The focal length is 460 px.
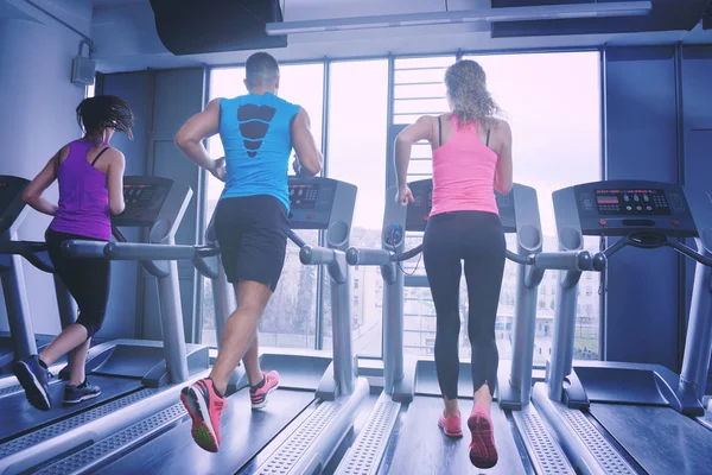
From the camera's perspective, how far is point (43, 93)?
4.17 meters

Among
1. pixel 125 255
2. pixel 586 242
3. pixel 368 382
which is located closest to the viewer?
pixel 125 255

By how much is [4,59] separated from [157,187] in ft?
7.86

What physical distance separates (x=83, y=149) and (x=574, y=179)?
3.63 meters

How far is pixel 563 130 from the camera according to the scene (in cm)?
401

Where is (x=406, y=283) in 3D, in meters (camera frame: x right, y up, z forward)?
(0.44, -0.40, 4.03)

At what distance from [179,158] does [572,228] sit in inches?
144

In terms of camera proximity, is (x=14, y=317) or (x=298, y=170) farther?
(x=14, y=317)

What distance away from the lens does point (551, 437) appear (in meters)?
2.25

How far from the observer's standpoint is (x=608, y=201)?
265 centimetres

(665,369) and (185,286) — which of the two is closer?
(665,369)

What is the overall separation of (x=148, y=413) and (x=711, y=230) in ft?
10.7

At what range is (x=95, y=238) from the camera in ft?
7.93

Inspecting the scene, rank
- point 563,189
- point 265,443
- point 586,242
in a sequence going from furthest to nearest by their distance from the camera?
point 586,242 → point 563,189 → point 265,443

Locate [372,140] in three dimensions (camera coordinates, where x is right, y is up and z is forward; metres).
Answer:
(0.15, 0.88, 4.20)

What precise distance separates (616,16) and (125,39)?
4.29 metres

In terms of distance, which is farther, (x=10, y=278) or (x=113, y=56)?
(x=113, y=56)

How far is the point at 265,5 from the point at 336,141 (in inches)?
49.4

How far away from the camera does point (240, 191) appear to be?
6.36 ft

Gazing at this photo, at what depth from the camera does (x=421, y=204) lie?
280 cm

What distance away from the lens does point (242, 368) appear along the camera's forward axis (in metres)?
3.10

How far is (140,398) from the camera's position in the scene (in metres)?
2.67

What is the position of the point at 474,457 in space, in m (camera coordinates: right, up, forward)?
(0.43, -0.80, 1.68)
